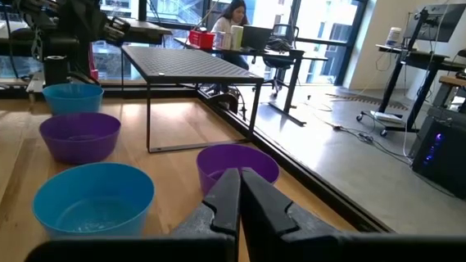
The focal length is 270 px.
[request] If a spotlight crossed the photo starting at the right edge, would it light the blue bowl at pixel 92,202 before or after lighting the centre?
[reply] After.
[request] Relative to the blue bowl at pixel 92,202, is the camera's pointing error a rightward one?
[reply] Yes.
